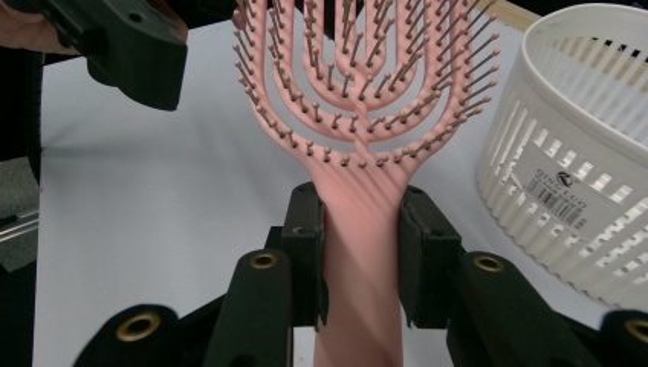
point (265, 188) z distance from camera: 25.3cm
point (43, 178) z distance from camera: 27.3cm
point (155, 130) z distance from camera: 30.3cm
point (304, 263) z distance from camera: 7.1cm
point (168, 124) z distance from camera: 30.7cm
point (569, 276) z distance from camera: 18.5cm
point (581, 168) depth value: 14.6cm
